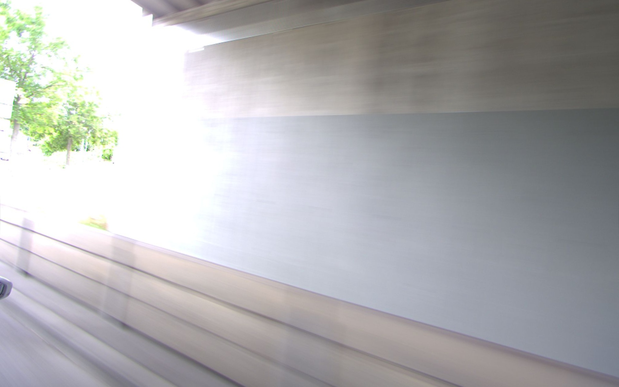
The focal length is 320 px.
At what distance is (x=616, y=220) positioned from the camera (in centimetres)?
310

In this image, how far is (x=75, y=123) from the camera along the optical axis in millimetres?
27859

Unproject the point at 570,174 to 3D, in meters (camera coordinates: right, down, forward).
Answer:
(2.69, -0.27, 3.30)

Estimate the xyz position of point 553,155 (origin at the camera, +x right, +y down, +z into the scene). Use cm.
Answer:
(257, -48, 338)

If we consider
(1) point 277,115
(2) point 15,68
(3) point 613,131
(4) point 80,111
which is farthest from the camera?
(4) point 80,111

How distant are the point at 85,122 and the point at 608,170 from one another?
3916 centimetres

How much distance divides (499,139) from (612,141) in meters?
0.97

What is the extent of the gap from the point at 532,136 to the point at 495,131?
364mm

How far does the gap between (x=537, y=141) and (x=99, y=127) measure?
1381 inches

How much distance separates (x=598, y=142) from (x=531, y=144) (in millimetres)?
554

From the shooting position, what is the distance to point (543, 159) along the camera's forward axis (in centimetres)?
342

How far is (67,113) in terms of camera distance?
28.9 meters

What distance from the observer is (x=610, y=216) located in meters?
3.12

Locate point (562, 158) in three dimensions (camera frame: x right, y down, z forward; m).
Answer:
(2.63, -0.44, 3.32)

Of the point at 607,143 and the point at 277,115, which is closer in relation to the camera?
the point at 607,143

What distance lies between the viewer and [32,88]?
60.0 feet

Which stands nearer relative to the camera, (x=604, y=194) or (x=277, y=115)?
(x=604, y=194)

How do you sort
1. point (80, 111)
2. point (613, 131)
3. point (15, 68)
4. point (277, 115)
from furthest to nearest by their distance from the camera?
point (80, 111) > point (15, 68) > point (277, 115) > point (613, 131)

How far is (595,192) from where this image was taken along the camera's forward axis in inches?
125

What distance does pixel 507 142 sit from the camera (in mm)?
3579

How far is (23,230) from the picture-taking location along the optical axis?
4095mm

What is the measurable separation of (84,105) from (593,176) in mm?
34816

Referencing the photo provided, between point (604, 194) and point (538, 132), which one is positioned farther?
point (538, 132)
